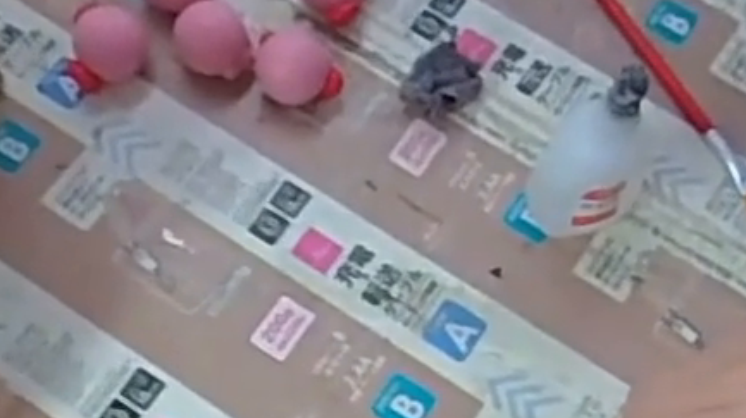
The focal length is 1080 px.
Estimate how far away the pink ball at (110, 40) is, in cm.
43.2
